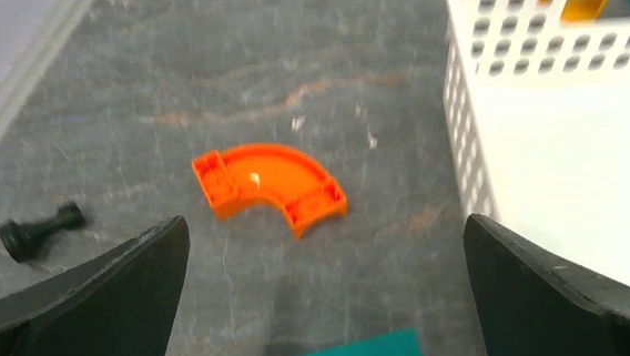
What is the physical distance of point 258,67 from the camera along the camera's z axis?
32.1 centimetres

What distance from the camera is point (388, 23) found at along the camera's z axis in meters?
0.331

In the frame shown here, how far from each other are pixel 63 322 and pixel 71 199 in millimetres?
224

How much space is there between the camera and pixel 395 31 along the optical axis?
0.327 metres

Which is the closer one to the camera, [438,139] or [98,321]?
[98,321]

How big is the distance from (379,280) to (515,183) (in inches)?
3.65

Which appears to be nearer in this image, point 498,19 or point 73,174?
point 498,19

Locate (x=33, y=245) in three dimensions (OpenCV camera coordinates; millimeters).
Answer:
(-148, 36, 257)

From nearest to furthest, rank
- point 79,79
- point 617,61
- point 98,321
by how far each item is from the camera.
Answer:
point 98,321 < point 617,61 < point 79,79

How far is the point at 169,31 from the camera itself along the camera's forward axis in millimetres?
344

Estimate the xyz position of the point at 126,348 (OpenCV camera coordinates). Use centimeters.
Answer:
(-4.1, 3.7, 10.6)

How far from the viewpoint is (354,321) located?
235mm

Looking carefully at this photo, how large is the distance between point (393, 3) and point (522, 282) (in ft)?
0.914

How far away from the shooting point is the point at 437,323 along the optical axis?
9.10 inches

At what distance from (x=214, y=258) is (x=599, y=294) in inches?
7.98

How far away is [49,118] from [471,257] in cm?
28.4

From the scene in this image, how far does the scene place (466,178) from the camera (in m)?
0.236

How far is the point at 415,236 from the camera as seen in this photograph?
0.832 ft

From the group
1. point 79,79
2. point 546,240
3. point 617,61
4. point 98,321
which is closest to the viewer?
point 98,321

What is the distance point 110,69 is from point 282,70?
11.8cm

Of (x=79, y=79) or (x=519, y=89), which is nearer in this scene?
(x=519, y=89)

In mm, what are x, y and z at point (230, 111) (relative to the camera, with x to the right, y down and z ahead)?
(-53, -42, 304)

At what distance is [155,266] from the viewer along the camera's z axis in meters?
0.122
